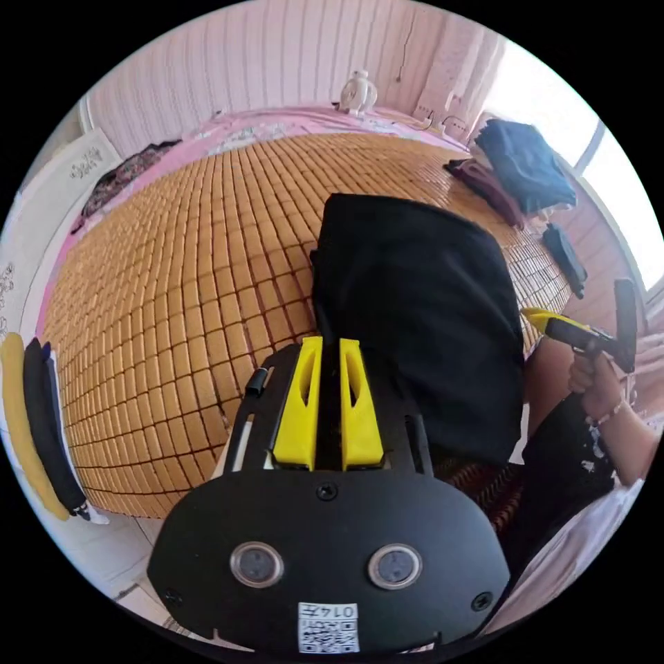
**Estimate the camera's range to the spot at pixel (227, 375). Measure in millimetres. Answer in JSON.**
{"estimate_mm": 167}

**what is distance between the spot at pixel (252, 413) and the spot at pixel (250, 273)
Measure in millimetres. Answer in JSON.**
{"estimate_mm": 182}

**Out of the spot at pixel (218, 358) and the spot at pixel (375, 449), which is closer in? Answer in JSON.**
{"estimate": "spot at pixel (375, 449)"}

